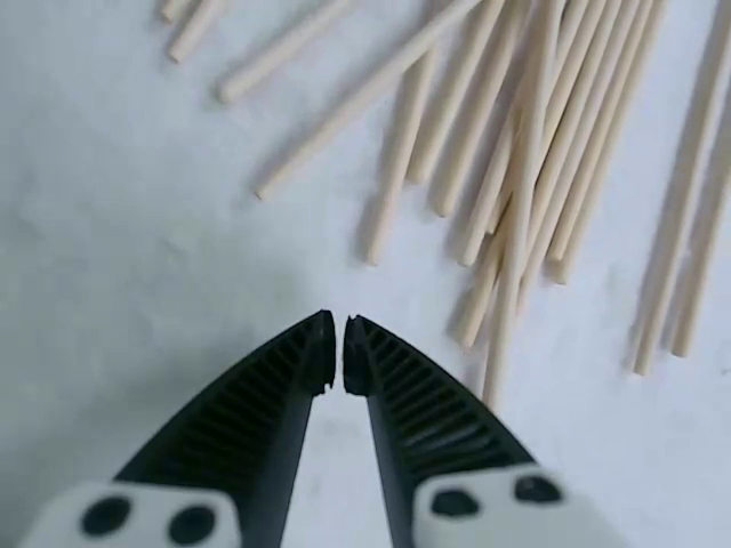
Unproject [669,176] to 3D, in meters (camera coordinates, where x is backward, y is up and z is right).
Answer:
(-0.197, 0.035, 0.118)

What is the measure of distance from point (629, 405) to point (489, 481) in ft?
0.455

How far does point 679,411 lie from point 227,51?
203 mm

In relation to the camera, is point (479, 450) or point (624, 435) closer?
point (479, 450)

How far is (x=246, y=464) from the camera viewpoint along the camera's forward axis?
0.087 metres

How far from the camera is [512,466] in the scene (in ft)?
0.281

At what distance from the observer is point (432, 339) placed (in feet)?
0.543

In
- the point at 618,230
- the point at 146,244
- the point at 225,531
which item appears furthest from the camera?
the point at 618,230

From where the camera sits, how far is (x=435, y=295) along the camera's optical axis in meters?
0.166

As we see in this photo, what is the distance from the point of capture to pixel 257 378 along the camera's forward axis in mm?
108

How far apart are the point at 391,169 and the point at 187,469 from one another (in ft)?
0.344

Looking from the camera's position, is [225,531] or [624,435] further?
[624,435]

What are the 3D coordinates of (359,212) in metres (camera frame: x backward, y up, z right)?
(-0.158, 0.017, 0.000)

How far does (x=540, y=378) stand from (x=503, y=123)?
8.8 centimetres

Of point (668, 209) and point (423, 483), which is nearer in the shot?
point (423, 483)

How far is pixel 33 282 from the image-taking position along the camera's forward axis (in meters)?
0.130

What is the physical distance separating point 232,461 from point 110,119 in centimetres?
9.7

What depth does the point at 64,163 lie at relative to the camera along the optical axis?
0.133m

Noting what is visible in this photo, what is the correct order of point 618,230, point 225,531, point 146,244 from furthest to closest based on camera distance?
point 618,230
point 146,244
point 225,531

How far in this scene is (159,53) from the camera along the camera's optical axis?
0.140 metres

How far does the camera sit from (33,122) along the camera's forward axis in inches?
5.15

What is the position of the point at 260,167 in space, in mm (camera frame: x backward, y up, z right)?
(-148, 29, -28)

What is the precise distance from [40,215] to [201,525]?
9.6 cm
